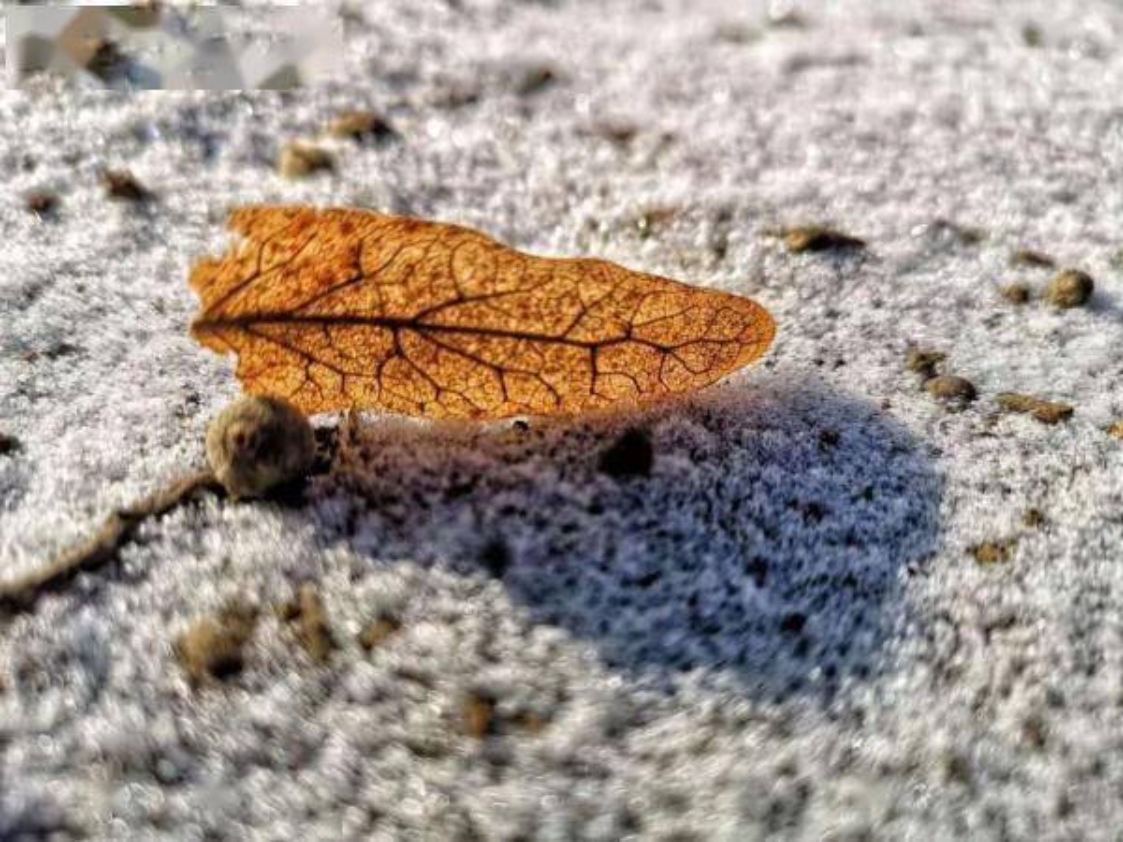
- est. distance the point at <661, 721> to the brown leaf at <455, 319> (metres): 0.034
- further back: the brown leaf at <455, 319> or the point at <904, 289>: point at <904, 289>
- the point at <624, 324> depth from viewpoint (metres): 0.133
- camera depth of the point at <955, 620> (metres): 0.124
- the point at <661, 721> depth estimate (metres): 0.120
